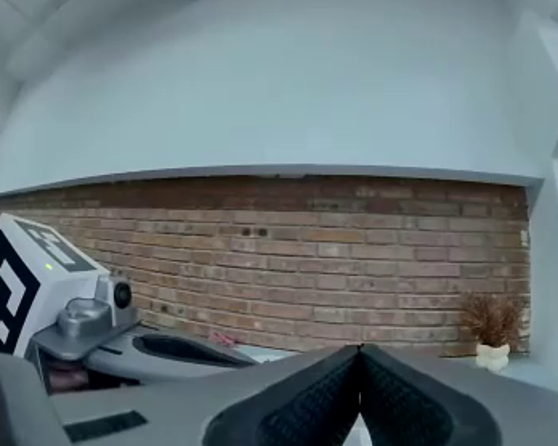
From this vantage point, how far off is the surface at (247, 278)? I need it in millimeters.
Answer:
974
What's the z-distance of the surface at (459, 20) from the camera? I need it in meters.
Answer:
0.746
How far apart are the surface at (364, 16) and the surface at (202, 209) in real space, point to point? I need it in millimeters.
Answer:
1170
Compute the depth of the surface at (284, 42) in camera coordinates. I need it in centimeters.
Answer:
100.6
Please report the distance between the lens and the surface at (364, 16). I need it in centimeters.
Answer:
90.7
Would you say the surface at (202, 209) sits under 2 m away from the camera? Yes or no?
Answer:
yes
